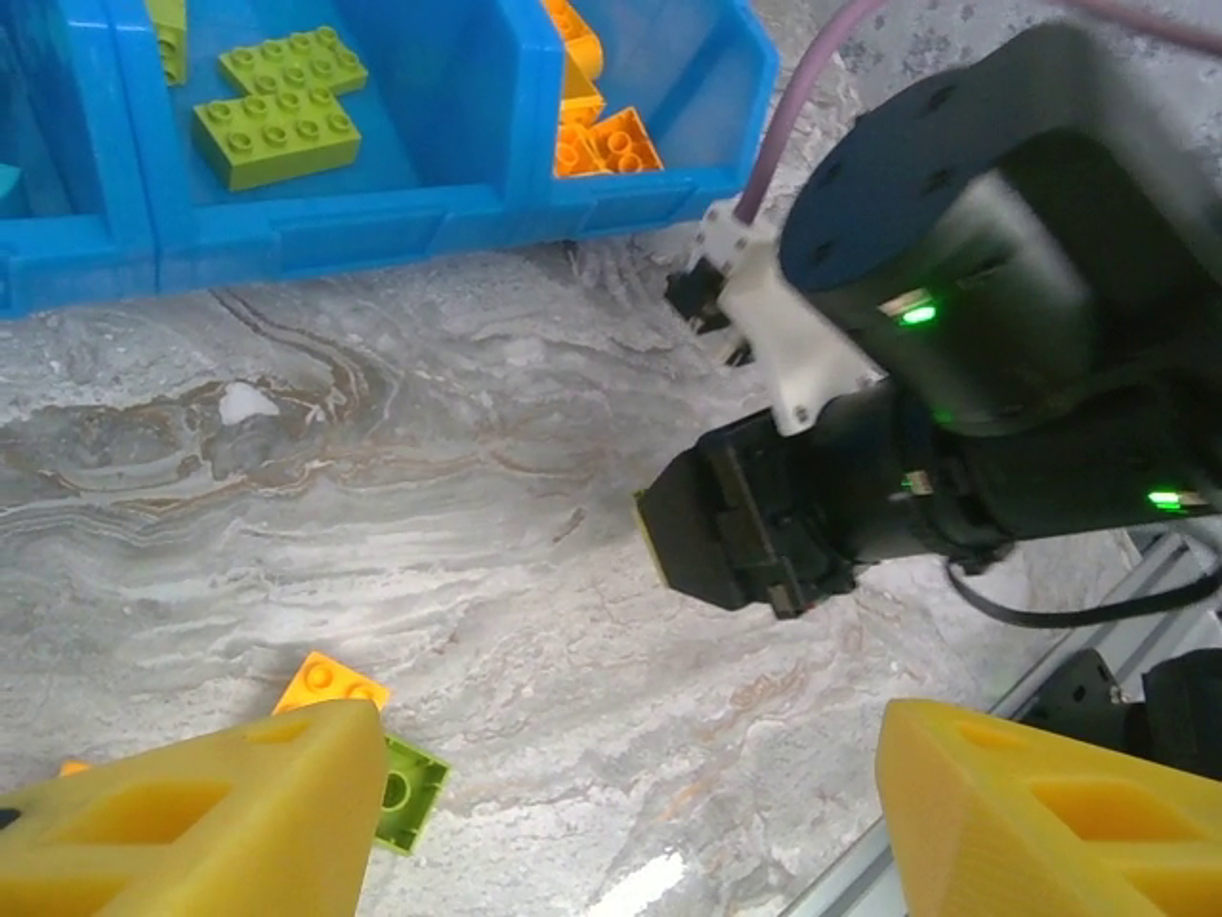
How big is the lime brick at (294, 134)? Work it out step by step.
Actual span ~ 6.6 cm
Endpoints: (201, 149), (354, 126)
Apparent span = sqrt((354 - 201)**2 + (149 - 126)**2) = 155 px
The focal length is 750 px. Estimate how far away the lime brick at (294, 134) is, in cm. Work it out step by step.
Distance = focal length * actual span / apparent span = 750 * 6.6 / 155 = 31.9 cm
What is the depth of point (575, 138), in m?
0.39
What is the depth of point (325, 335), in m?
0.33
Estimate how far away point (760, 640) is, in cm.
38.0
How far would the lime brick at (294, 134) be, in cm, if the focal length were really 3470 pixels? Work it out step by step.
Distance = focal length * actual span / apparent span = 3470 * 6.6 / 155 = 147.8 cm
